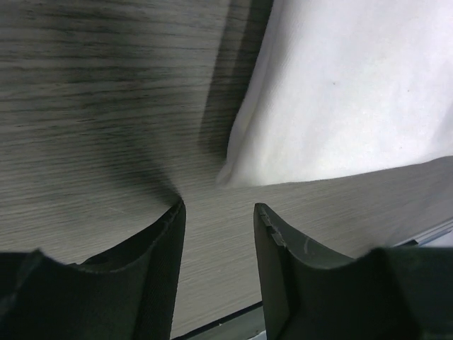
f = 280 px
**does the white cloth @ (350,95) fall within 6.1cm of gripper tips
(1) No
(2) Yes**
(1)

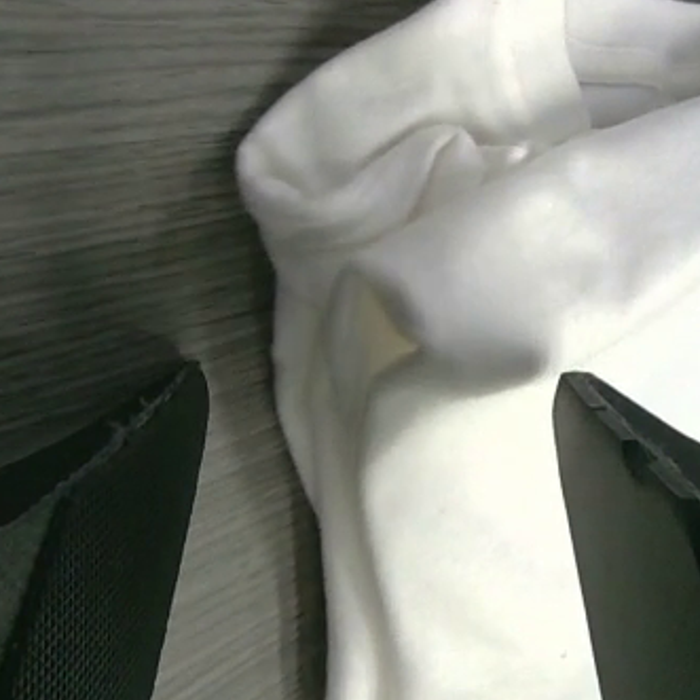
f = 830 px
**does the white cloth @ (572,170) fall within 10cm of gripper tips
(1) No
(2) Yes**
(2)

